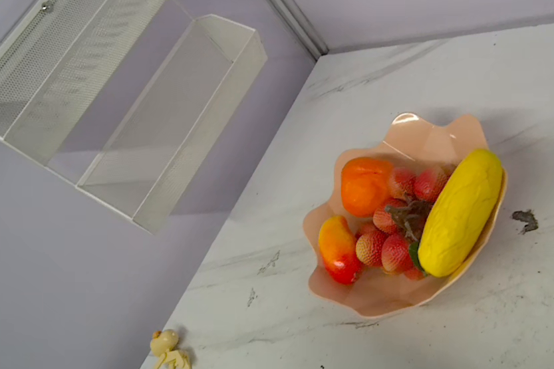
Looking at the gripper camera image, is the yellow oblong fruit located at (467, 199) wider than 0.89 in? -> Yes.
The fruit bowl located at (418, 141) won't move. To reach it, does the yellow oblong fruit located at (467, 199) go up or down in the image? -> Up.
